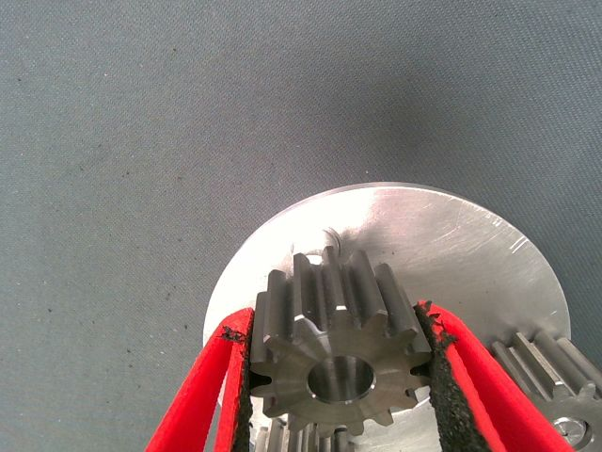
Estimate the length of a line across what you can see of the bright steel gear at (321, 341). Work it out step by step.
Physical size ≈ 3.9 cm
Endpoints: (252, 341), (426, 341)
Size in the image = 426 − 252 = 174 px
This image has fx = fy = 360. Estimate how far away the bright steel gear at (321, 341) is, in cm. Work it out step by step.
Distance = focal length × physical size / size in the image = 360 × 3.9 / 174 = 8.1 cm
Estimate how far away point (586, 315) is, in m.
0.141
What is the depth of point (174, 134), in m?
0.129
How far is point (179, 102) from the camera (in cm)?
12.6
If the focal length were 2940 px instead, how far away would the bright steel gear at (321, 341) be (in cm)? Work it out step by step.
Distance = focal length × physical size / size in the image = 2940 × 3.9 / 174 = 65.9 cm
